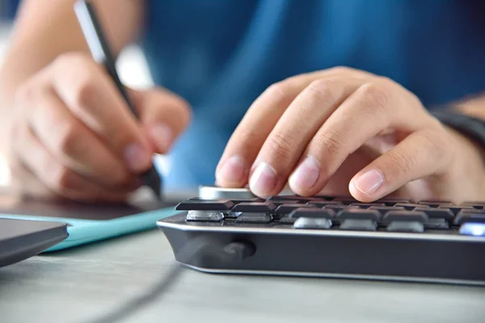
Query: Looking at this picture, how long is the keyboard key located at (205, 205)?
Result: 2 centimeters.
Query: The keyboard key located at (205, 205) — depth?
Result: 23 centimeters.
